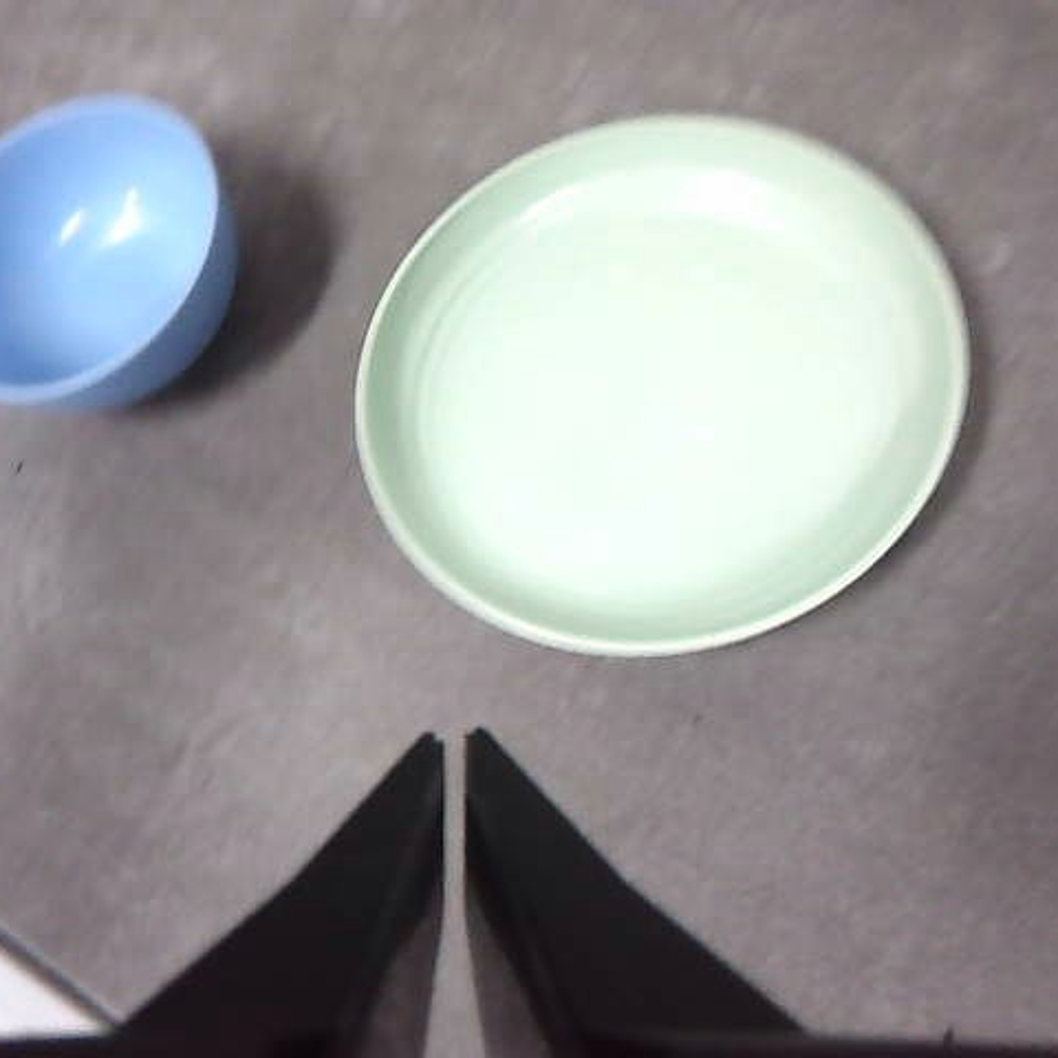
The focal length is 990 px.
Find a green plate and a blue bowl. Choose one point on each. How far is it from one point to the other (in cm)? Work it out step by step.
Green plate: at (662, 382), depth ≈ 35.4 cm
Blue bowl: at (73, 252), depth ≈ 43.3 cm
Offset in the image plane ≈ 24.8 cm
Depth offset = 43.3 - 35.4 = 7.9 cm
Distance = √(offset in the image plane² + depth offset²) = √(24.8² + 7.9²) = 26.0 cm
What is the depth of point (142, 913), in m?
0.347
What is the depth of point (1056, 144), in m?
0.348
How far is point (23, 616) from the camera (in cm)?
40.2
